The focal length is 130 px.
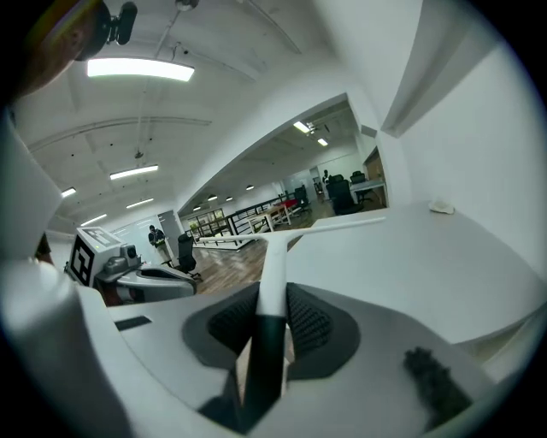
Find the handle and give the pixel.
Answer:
(274, 275)

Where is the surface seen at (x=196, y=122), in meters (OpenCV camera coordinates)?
(-1.881, -2.304, 2.329)

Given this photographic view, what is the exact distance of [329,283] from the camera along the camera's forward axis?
39.7cm

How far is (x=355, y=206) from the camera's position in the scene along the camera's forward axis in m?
2.334

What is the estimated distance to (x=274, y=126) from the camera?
185.6cm

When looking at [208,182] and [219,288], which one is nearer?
[219,288]

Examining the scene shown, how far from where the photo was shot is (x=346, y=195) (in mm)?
2565

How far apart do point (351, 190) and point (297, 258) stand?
2639mm

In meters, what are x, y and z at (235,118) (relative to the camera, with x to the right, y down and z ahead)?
(-0.840, -2.126, 2.220)

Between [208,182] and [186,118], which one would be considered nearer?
[186,118]

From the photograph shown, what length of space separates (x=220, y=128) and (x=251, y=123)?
1000 millimetres

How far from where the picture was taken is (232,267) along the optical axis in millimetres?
2581

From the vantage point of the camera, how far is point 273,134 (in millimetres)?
2051

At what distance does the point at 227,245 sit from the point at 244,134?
3.243 meters

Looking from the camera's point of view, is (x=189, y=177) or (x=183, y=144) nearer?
(x=183, y=144)

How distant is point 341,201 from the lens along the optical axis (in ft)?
8.481

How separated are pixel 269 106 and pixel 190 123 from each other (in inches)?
78.14

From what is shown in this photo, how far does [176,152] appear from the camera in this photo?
3266mm
